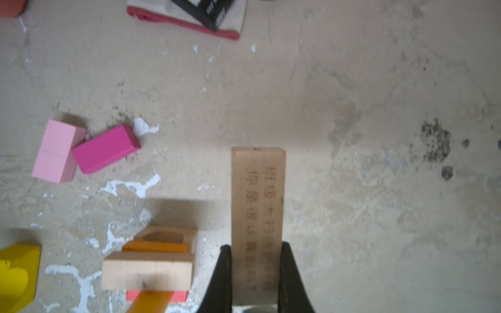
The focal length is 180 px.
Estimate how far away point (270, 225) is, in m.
0.081
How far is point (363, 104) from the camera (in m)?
0.234
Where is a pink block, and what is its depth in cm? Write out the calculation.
Location: (115, 144)
Edges: (99, 135), (112, 162)
Apparent span = √((112 − 99)² + (162 − 135)²) = 30 px
Actual span ≈ 3.1 cm
Depth = focal length × actual span ÷ apparent span = 180 × 3.1 ÷ 30 = 18.6 cm
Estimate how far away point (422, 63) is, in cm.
24.2
